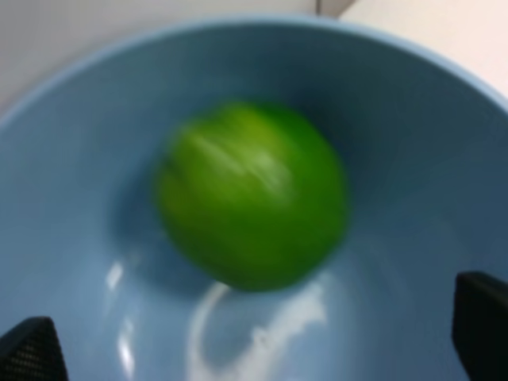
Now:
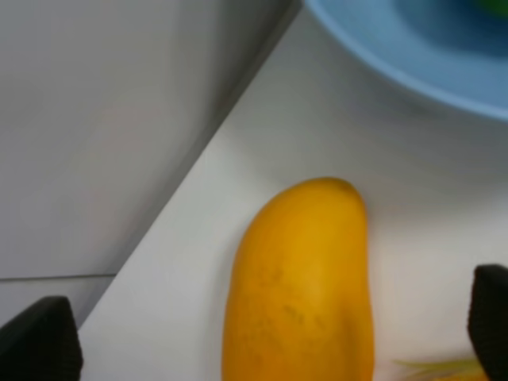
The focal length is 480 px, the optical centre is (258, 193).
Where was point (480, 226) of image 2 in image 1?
out of view
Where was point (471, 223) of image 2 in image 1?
out of view
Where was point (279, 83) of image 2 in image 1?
out of view
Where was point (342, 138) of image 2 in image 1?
out of view
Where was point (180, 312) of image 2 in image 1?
out of view
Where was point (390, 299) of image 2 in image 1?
out of view
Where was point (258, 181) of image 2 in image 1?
out of view
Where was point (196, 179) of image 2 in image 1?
out of view
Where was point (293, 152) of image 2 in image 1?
out of view
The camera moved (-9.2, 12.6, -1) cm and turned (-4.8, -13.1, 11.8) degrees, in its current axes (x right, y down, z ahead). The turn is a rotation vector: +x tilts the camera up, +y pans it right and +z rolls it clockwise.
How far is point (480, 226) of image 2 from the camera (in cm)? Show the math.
Same point in image 1: out of view, so can't triangulate
Depth by eye ≈ 21.7 cm
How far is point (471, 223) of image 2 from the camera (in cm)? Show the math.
Same point in image 1: out of view, so can't triangulate
Depth by eye ≈ 21.9 cm
